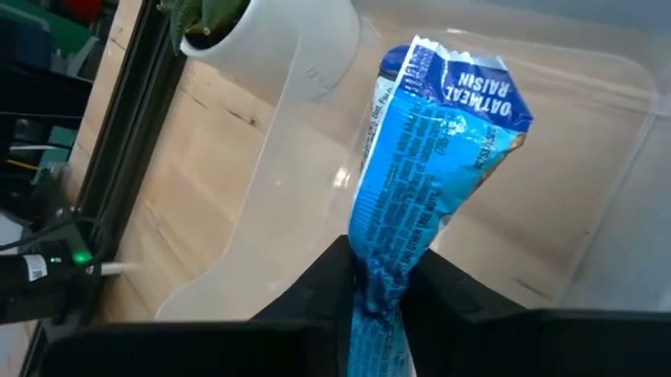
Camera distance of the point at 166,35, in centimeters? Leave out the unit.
29.8
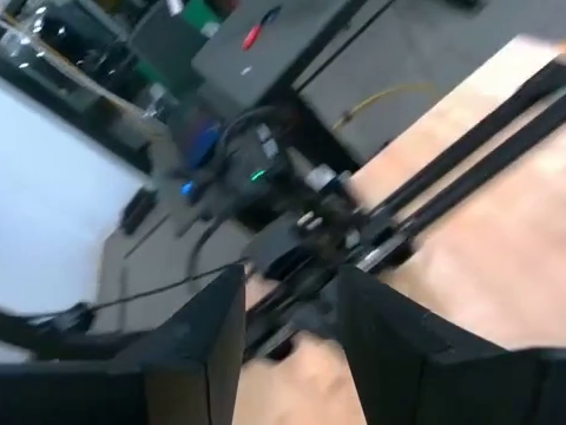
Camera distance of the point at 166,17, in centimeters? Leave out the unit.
266.6
